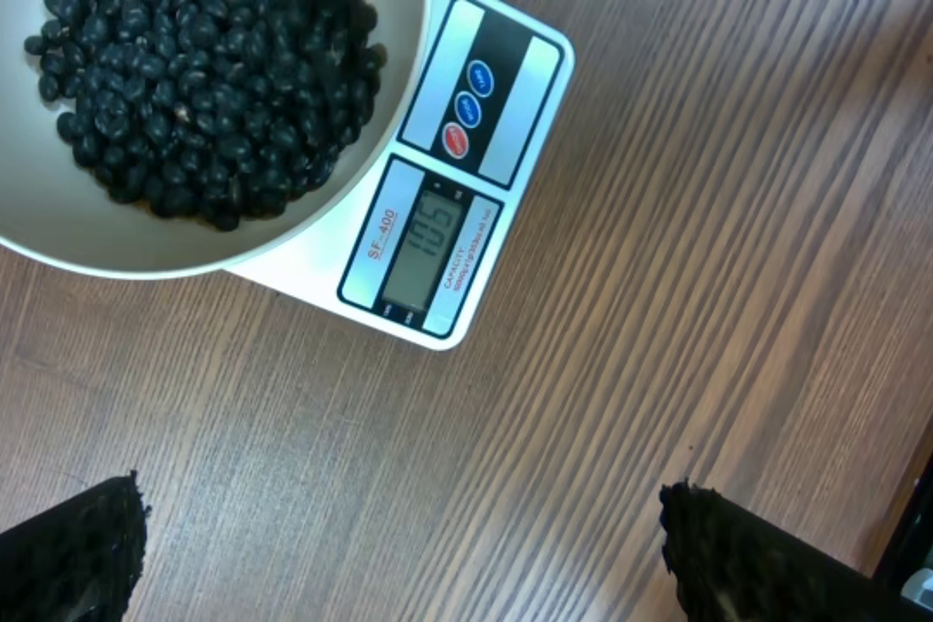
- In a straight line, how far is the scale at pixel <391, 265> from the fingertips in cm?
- 16.6 cm from the fingertips.
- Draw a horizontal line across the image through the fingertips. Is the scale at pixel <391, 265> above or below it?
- The scale at pixel <391, 265> appears above the fingertips in the image.
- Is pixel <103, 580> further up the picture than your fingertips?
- No.
